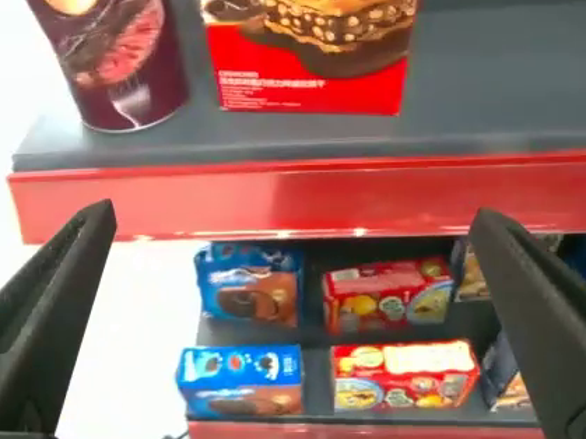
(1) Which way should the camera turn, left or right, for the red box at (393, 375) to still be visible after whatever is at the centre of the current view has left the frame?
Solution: right
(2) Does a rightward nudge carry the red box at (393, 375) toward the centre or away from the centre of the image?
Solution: away from the centre
